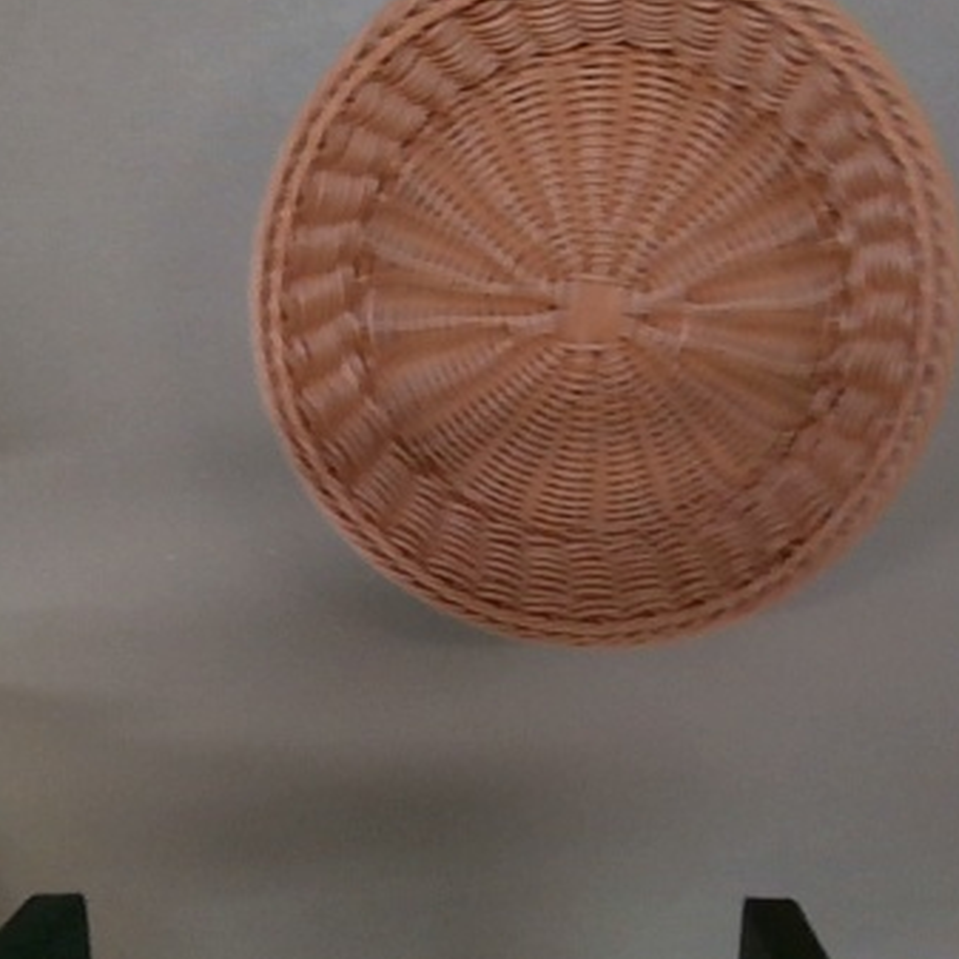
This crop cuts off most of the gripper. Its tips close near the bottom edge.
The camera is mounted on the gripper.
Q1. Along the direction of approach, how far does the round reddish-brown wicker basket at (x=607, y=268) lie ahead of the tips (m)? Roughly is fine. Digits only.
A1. 0.35

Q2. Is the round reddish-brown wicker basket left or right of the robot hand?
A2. right

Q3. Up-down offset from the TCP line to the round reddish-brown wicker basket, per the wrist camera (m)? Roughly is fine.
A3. up 0.13

